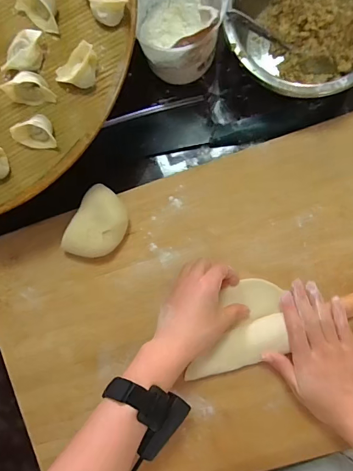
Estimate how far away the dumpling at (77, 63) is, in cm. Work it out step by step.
Edges: (82, 40), (82, 89)
Real size ≈ 5.0 cm
Apparent size = 89 − 40 = 49 px
Focal length ≈ 380 px
Depth = focal length × real size / apparent size = 380 × 5.0 / 49 = 38.8 cm
